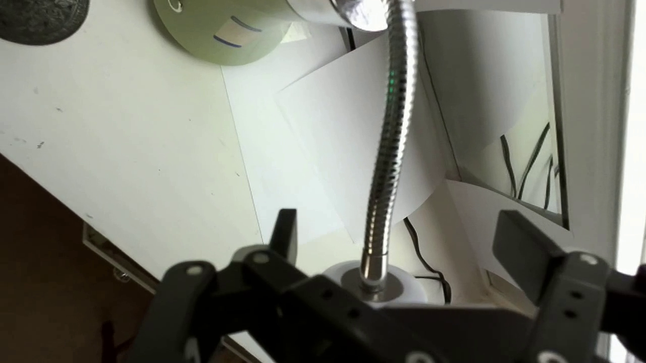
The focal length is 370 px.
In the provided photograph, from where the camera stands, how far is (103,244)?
531 millimetres

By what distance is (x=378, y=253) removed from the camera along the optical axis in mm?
170

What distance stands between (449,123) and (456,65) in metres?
0.089

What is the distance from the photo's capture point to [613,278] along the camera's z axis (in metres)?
0.112

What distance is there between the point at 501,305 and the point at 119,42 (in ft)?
2.712

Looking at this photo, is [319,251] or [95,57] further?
[319,251]

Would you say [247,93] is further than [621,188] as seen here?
Yes

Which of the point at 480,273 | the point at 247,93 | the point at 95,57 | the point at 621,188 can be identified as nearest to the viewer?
the point at 621,188

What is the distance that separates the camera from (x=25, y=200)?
1.131 m

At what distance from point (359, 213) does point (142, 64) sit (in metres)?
0.358

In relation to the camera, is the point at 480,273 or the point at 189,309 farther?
the point at 480,273

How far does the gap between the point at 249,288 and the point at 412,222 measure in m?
0.566

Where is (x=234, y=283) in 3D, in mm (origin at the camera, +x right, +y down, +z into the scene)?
(-27, 30, 112)

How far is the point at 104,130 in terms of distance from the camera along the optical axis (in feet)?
1.218

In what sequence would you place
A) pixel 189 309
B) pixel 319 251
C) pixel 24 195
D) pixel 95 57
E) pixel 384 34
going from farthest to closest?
pixel 24 195
pixel 319 251
pixel 384 34
pixel 95 57
pixel 189 309

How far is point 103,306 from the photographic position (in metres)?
1.380

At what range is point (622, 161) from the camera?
302 mm

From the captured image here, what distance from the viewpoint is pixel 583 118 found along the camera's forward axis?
33.1 cm

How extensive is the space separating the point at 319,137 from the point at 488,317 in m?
0.417

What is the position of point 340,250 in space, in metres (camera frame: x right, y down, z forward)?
(0.024, 0.109, 0.596)

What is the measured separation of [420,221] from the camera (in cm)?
65.8

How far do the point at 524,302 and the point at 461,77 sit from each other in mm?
465

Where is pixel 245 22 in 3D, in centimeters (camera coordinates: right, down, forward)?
(-6.1, -12.2, 28.0)
